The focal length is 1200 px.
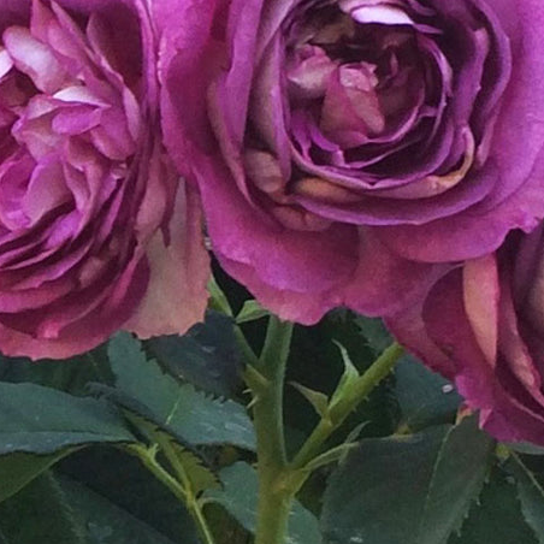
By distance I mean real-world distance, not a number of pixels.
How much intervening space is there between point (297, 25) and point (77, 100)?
51mm

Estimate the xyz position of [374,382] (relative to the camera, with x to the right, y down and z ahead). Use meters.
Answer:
(0.03, 0.03, 0.35)

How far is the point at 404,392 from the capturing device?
1.39 feet

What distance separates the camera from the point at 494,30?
9.6 inches

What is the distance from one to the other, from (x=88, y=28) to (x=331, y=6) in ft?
0.18

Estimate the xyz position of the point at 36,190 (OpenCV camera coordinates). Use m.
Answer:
(-0.05, -0.02, 0.26)

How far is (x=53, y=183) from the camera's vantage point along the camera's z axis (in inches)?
10.5

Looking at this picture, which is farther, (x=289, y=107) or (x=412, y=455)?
(x=412, y=455)

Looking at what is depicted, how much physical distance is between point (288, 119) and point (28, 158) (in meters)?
0.06

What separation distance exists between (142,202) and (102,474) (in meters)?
0.36

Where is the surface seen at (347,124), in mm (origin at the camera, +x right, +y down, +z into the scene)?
(16, -31, 252)

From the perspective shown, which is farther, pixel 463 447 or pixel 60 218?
pixel 463 447

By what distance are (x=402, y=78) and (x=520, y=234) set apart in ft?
0.15

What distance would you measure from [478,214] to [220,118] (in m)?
0.06

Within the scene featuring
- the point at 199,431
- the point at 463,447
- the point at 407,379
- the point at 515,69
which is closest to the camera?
the point at 515,69

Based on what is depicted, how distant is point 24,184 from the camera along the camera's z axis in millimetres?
269

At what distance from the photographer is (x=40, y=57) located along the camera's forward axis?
264mm

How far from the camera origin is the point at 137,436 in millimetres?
532

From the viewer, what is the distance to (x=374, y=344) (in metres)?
0.41

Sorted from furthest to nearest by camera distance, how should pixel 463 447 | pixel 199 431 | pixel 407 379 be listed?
1. pixel 199 431
2. pixel 407 379
3. pixel 463 447

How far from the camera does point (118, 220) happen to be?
27cm

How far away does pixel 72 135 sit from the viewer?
10.3 inches
